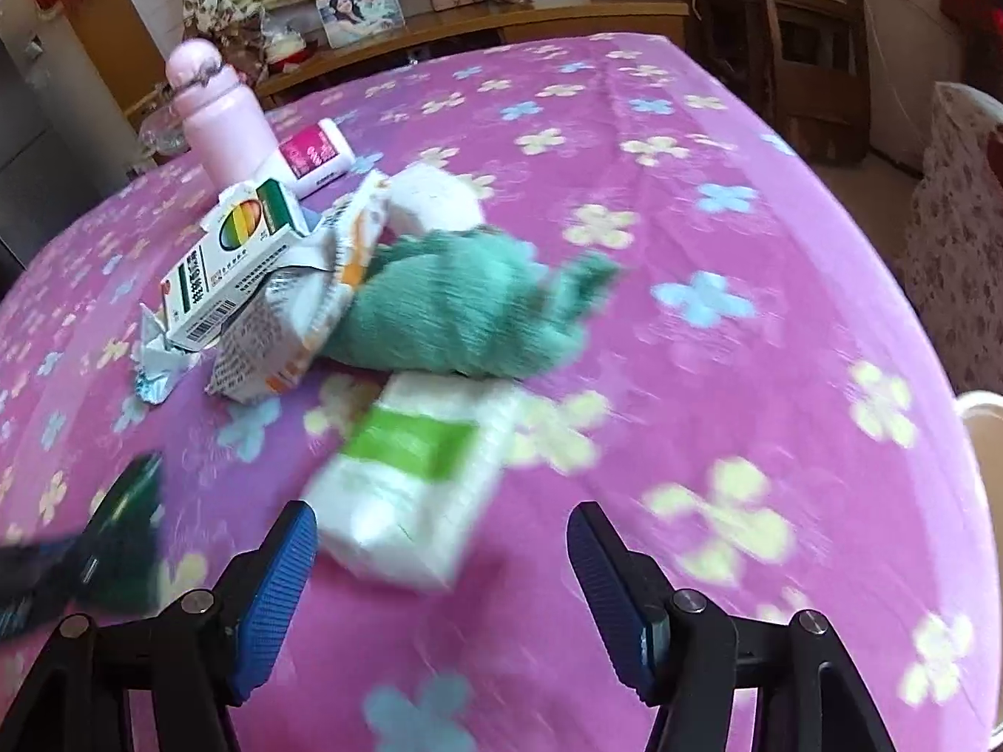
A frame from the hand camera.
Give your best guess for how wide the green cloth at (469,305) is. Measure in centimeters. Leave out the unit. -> 5.2
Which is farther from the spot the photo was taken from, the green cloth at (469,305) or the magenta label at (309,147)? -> magenta label
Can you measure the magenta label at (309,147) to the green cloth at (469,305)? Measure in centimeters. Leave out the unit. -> 25.0
